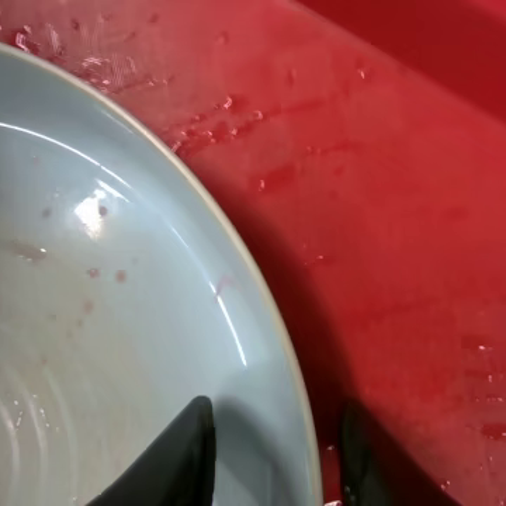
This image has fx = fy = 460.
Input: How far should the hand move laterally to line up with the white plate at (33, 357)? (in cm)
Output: 5.5 cm to the left.
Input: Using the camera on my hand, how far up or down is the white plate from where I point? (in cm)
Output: 0.6 cm up.
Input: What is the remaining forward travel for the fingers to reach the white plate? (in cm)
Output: About 1.1 cm.
